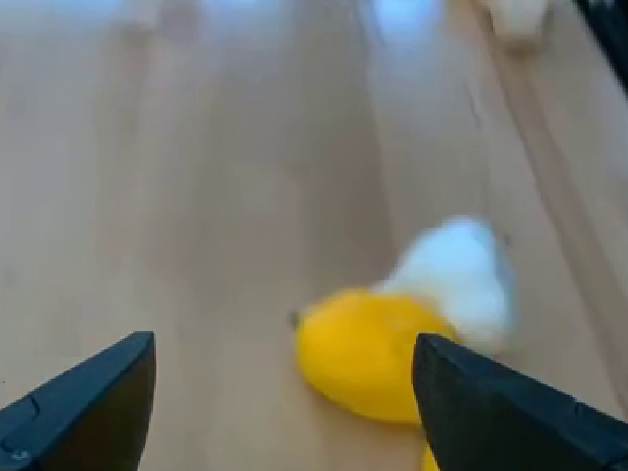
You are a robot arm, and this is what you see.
Operator: sideways move needed to align with the garlic at (453, 277), in inches? Format: JSON Use signs: + is right.
Robot: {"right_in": 3.0}
Operator: quick check: the lemon at (365, 354) left or right of the tool tip
Format: JSON
Robot: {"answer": "right"}
